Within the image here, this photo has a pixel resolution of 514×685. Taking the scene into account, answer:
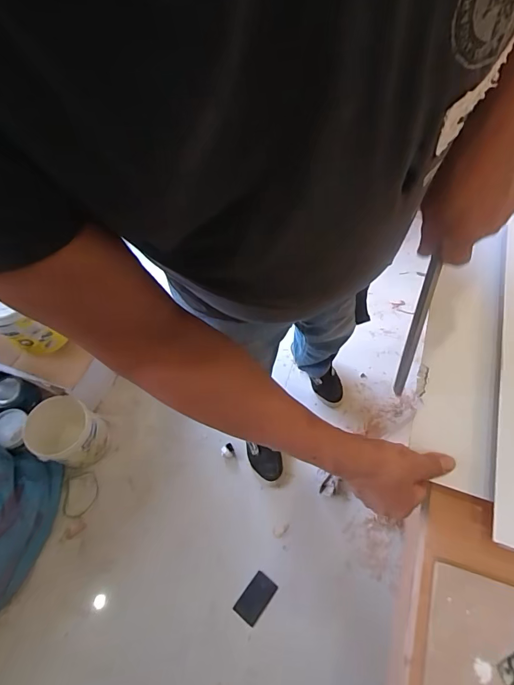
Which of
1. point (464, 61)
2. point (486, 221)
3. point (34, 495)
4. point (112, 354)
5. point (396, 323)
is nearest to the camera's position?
point (464, 61)

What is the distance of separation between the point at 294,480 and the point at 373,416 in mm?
341

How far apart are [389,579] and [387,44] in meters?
1.23

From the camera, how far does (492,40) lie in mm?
184

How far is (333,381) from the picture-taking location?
4.153 feet

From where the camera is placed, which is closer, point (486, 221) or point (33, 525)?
point (486, 221)

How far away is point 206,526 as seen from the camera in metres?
1.12

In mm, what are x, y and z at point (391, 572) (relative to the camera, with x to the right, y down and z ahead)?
(382, 647, 1051)

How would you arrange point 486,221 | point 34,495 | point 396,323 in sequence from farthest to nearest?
point 396,323
point 34,495
point 486,221

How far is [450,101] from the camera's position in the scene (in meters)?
0.20

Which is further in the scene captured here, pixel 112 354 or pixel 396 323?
pixel 396 323

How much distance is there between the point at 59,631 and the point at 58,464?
17.22 inches

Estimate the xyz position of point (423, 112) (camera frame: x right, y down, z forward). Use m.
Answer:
(0.093, -0.128, 0.205)

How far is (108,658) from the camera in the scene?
0.97 m

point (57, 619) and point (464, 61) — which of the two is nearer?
point (464, 61)

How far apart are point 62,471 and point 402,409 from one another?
1.11 meters

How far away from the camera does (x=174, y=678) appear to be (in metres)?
0.96

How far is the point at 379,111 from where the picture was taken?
0.645 feet

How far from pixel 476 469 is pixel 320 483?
0.80m

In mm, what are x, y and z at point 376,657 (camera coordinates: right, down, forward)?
(318, 830, 985)

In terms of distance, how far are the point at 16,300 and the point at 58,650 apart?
1.16 meters

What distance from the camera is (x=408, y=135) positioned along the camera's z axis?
0.22 metres

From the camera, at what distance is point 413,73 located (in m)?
0.18
